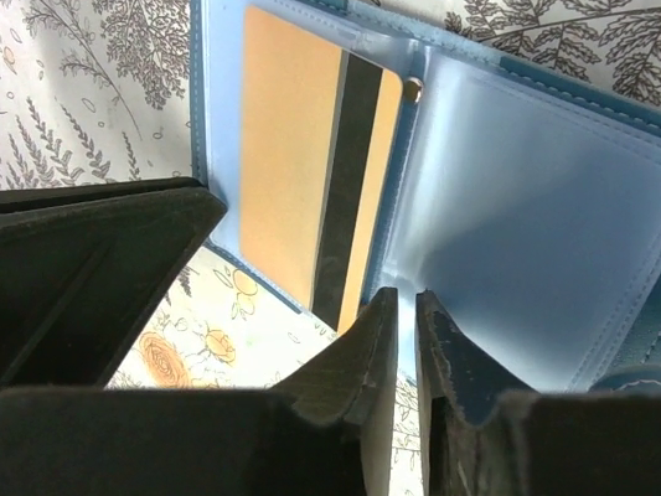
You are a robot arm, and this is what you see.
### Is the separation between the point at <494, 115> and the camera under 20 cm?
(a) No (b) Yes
(b)

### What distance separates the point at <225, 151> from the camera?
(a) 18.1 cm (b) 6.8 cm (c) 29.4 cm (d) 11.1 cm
(a)

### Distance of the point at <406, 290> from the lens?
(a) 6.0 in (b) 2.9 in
(a)

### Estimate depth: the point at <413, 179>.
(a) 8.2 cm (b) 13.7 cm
(b)

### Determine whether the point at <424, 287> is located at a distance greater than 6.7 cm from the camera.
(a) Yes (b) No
(a)

